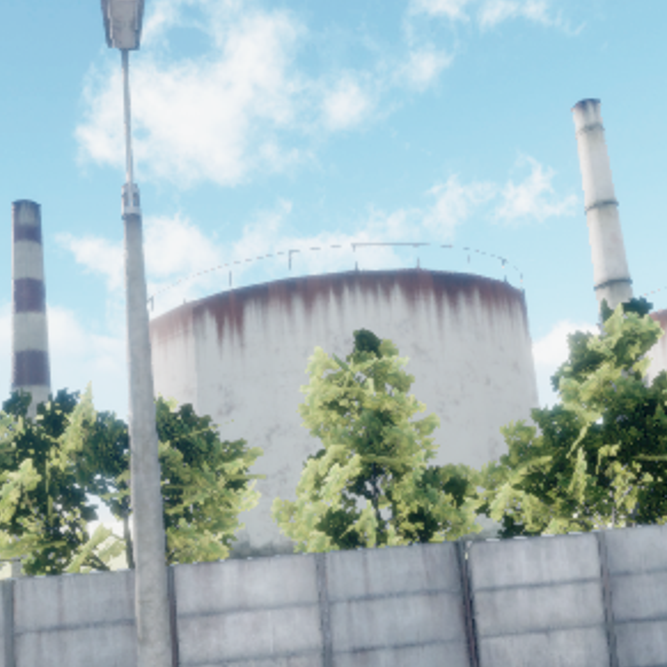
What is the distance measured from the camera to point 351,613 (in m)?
13.8

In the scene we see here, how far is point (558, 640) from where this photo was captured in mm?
14611

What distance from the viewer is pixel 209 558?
16.8m

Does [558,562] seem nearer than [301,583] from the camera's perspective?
No

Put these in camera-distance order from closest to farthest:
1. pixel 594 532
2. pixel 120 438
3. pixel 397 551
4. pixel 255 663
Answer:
pixel 255 663, pixel 397 551, pixel 594 532, pixel 120 438

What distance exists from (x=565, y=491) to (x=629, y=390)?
5.75 meters

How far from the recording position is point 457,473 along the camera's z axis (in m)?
18.0

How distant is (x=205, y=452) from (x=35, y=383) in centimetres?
5913

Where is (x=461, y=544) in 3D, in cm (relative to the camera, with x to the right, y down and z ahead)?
(249, 430, 1468)

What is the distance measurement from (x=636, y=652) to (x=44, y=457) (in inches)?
542

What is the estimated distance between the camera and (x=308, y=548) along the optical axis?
56.2 feet

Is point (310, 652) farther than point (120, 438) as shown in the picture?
No

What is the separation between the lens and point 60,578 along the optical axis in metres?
12.4

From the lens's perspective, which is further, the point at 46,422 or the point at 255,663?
the point at 46,422

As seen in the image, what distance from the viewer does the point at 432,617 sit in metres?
14.2

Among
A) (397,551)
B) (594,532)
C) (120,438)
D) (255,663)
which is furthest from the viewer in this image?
(120,438)

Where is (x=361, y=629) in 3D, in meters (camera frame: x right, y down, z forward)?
(0.48, 5.77, 13.76)

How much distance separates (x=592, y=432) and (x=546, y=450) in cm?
346

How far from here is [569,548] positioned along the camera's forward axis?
15.1 metres

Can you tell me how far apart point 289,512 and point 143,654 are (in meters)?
10.1

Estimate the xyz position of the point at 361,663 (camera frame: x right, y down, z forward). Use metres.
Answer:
(0.48, 6.38, 13.59)

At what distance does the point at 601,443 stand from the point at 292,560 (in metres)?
9.82

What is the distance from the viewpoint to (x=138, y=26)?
8329mm
